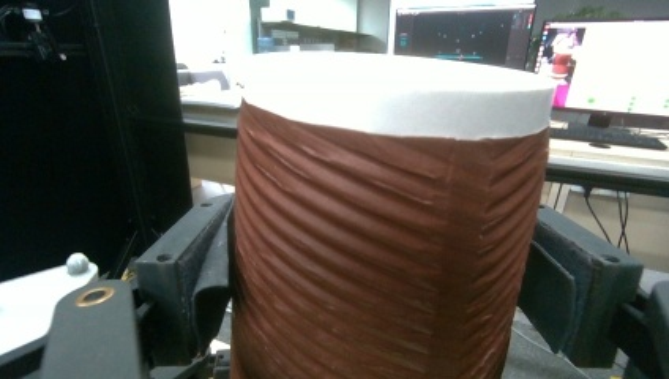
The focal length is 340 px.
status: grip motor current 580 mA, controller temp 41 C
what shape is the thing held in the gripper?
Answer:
Roughly cylindrical, slightly tapered
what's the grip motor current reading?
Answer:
The grip motor current is 580 mA.
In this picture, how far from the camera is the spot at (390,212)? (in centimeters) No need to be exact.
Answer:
5 centimeters.
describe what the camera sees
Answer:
A gripper's dark jaws are holding a ridged brown cup with a white rim, with desks and lit monitors in the background.
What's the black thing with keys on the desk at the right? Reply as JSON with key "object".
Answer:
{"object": "keyboard"}
